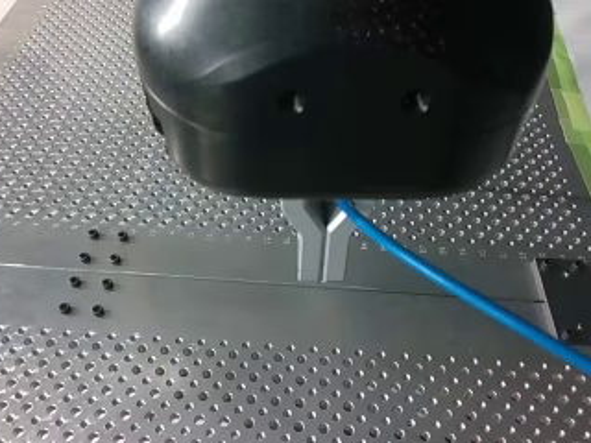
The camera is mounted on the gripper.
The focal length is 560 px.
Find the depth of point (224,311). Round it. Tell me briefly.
About 52 cm from the camera.

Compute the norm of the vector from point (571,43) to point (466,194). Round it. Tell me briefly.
About 40 cm apart.

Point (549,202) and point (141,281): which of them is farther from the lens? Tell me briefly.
Looks like point (549,202).

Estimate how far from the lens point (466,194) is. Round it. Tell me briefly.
It's about 63 cm away.

